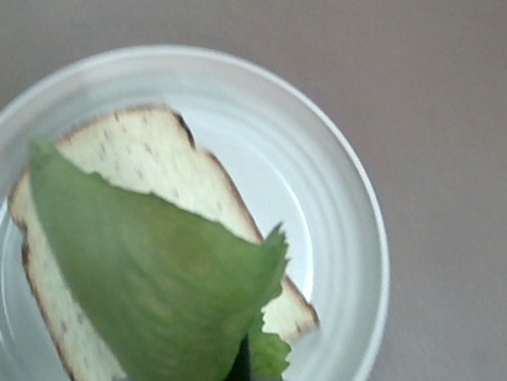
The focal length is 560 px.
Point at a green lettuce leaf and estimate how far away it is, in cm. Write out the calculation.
Pixel: (166, 282)
Edges: (93, 324), (241, 238)
Apparent size = sqrt((241 - 93)**2 + (324 - 238)**2) = 171 px
True size ~ 4.1 cm
Depth = focal length * true size / apparent size = 560 * 4.1 / 171 = 13.4 cm
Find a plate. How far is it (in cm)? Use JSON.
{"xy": [298, 173], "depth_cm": 27.1}
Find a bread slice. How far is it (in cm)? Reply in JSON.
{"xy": [140, 147], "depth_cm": 26.1}
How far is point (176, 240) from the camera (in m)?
0.131
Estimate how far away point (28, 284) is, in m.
0.249
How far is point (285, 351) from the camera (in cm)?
16.7
